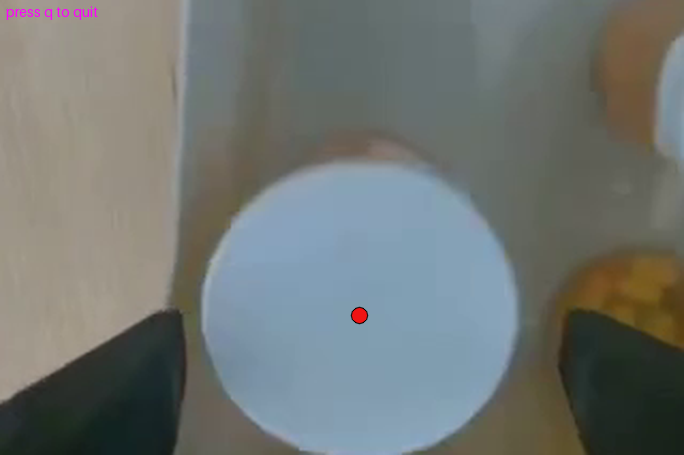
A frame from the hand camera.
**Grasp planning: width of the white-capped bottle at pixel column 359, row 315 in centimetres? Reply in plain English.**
It measures about 4.2 cm.

